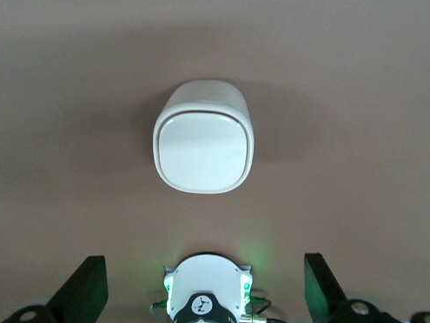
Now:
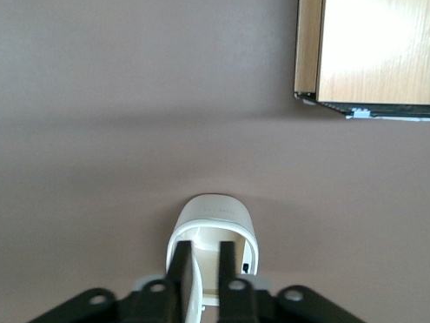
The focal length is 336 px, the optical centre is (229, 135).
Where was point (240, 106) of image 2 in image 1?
out of view
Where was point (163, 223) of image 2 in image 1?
[151, 113]
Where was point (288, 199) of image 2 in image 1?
[288, 85]
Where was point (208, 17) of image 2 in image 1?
out of view
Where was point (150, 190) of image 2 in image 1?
[133, 76]
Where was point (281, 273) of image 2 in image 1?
[277, 164]
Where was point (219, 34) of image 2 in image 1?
out of view
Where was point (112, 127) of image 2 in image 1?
[81, 1]
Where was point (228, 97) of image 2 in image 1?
out of view
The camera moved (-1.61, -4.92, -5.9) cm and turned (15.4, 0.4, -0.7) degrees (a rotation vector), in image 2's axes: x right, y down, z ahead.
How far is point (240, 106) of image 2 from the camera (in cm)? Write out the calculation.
Same point in image 1: out of view, so can't triangulate
Depth ≈ 57.7 cm
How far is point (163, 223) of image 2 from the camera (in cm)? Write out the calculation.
Same point in image 1: (151, 113)
Lens distortion: small
With the camera's turn undone = (151, 113) rotated by (-15.4, -0.4, 0.7) degrees = (147, 203)
Shift in y = 203 - 223 = -20 px
Pixels from centre = 203 - 135 = 68 px
Depth = (focal length · move down - pixels from centre · move ahead) / shift = (336 · (-4.92) - 68 · (-5.9)) / (-20) = (-1653.12 - (-401.2)) / (-20) = -1251.92 / (-20) = 62.6 cm
